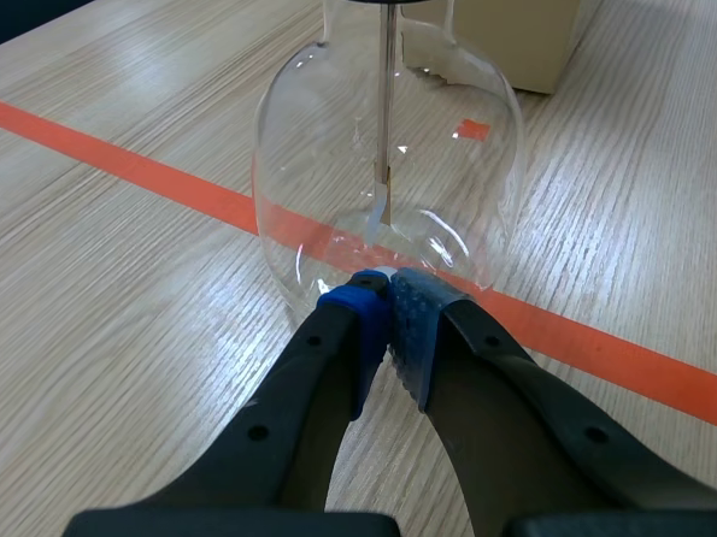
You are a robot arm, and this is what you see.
Depth to the surface at column 230, row 478, please. 6.9 cm
How distant is the surface at column 572, row 482 from the surface at column 230, row 478? 5.3 cm
What's the as-the-crow-flies distance from the surface at column 211, row 465 to the surface at column 688, row 161? 26.9 cm
Measure the surface at column 305, row 501 to the surface at column 553, row 426, straight line. 4.5 cm
